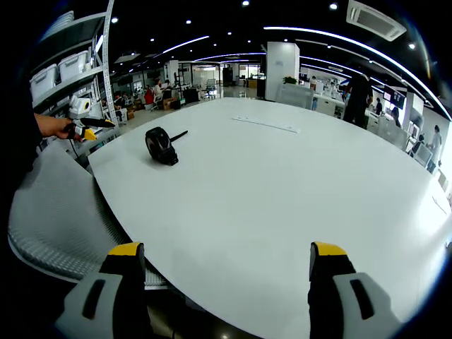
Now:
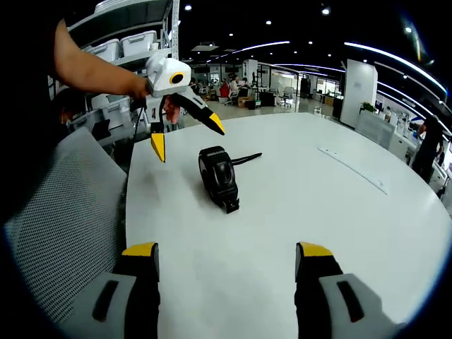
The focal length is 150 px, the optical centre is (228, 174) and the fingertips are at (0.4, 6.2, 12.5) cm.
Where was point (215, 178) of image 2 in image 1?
[159, 144]
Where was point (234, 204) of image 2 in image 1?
[174, 158]
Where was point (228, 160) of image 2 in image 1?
[165, 133]
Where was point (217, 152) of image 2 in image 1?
[157, 129]
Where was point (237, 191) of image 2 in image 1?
[174, 150]
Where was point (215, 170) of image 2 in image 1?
[158, 139]
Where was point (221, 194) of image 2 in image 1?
[165, 153]
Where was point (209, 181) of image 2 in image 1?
[155, 148]
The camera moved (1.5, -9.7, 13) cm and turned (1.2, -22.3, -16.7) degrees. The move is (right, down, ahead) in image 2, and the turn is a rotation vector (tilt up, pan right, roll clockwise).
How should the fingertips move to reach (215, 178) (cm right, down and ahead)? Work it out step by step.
In image 1: (159, 144)
Lens distortion: too large to triangulate
Depth ≈ 23.1 cm
Right of the camera = (x - centre x) · depth / focal length = (215 - 228) · 23.1 / 150 = -2.0 cm
Down from the camera = (y - centre y) · depth / focal length = (178 - 174) · 23.1 / 150 = 0.6 cm
From the fingertips = (right, down, depth) - fingertips = (-2.0, 0.6, 23.1) - (0.4, 6.2, 12.5) = (-2.4, -5.6, 10.6) cm
Would closing now pinch that exact spot? no
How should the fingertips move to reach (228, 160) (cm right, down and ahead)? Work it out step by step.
In image 1: (165, 133)
Lens distortion: too large to triangulate
Depth ≈ 23.5 cm
Right of the camera = (x - centre x) · depth / focal length = (228 - 228) · 23.5 / 150 = 0.0 cm
Down from the camera = (y - centre y) · depth / focal length = (160 - 174) · 23.5 / 150 = -2.2 cm
From the fingertips = (right, down, depth) - fingertips = (0.0, -2.2, 23.5) - (0.4, 6.2, 12.5) = (-0.4, -8.4, 11.0) cm
Would closing now pinch that exact spot? no
